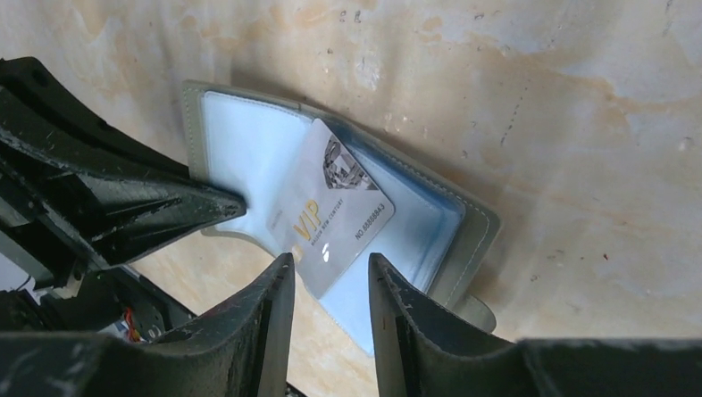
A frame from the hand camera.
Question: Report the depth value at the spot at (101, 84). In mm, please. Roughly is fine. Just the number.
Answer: 282

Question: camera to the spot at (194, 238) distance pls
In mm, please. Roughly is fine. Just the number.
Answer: 294

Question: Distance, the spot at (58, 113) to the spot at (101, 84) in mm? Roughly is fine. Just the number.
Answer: 130

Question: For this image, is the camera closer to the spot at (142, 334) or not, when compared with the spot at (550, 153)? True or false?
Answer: false

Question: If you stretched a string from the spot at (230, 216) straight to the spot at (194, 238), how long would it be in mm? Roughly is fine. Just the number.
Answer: 94

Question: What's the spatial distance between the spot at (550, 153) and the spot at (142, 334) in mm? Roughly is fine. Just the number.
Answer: 453

